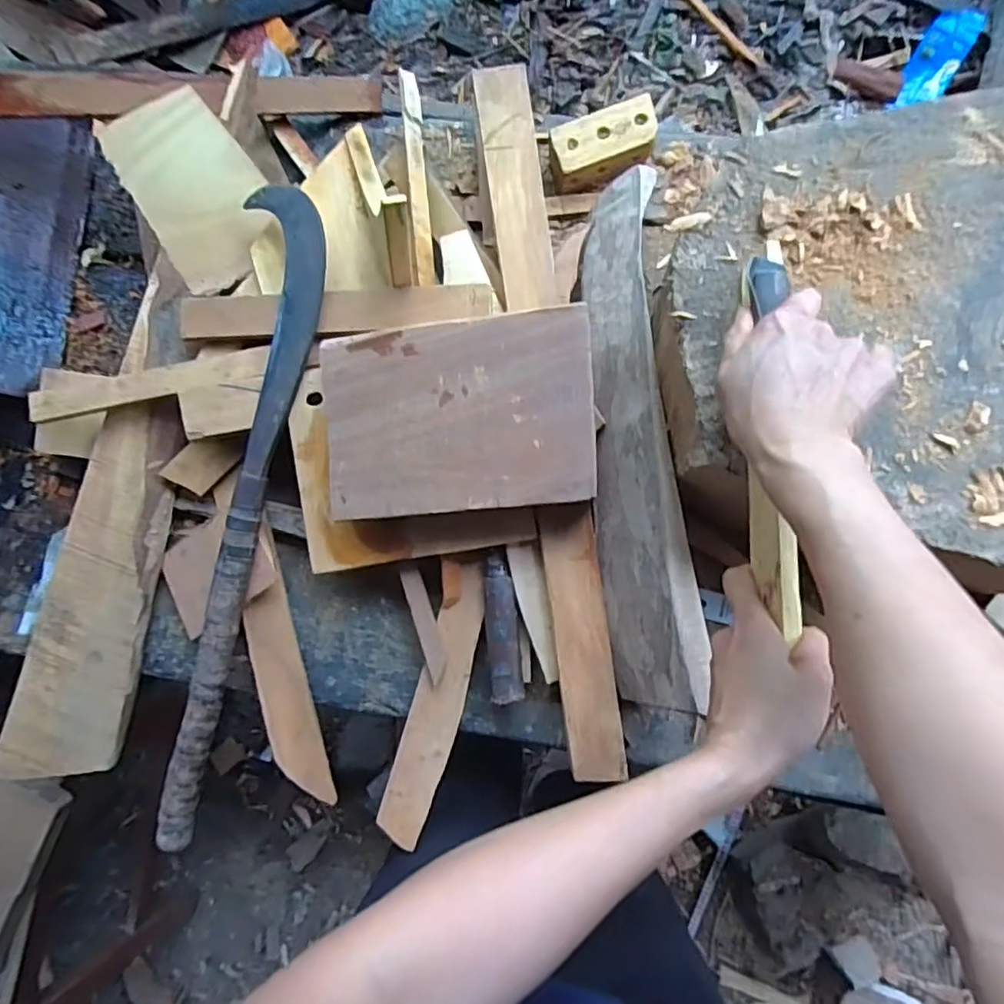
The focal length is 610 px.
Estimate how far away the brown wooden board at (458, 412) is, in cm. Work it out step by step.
Opposite edges: (322, 407), (594, 407)
Physical size ≈ 22.5 cm
Size in the image = 594 − 322 = 272 px
Depth = focal length × physical size / size in the image = 610 × 22.5 / 272 = 50.5 cm
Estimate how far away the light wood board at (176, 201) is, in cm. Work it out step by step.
Opposite edges: (144, 104), (250, 272)
Physical size ≈ 19.3 cm
Size in the image = √((250 − 144)² + (272 − 104)²) = 199 px
Depth = focal length × physical size / size in the image = 610 × 19.3 / 199 = 59.2 cm
